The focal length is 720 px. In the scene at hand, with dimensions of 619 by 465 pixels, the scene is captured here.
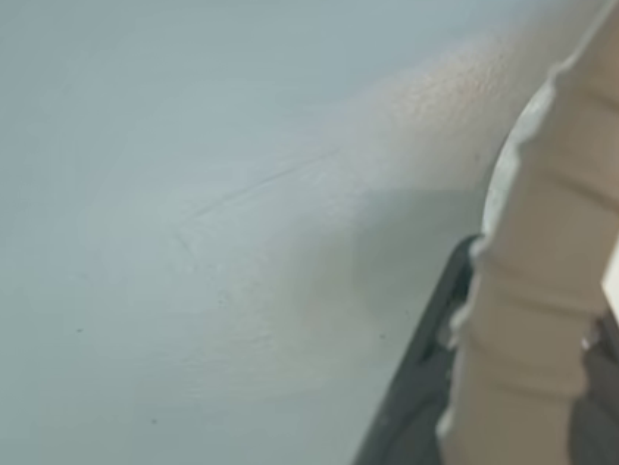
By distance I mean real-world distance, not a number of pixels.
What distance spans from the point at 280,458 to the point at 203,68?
11.1 centimetres

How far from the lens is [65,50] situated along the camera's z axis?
0.21 m

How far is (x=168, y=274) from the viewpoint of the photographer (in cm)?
21.4

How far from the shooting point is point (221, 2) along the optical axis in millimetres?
198

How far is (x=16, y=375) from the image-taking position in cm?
22.5

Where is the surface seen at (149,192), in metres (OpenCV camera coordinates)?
(-0.041, -0.011, 0.210)

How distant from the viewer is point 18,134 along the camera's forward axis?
212 mm

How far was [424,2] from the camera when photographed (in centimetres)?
19.0

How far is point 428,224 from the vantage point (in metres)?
0.20

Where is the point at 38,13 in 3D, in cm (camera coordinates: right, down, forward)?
(-6.8, -5.6, 20.5)

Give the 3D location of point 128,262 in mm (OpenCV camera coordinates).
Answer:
(-47, 8, 215)

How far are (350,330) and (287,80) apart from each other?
7.1 centimetres

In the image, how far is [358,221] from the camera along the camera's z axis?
0.668 ft

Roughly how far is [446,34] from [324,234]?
0.06 m

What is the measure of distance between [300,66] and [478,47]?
0.05 metres

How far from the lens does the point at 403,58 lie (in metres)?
0.19

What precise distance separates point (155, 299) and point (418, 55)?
0.10 meters

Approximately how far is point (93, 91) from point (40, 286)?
0.178 ft
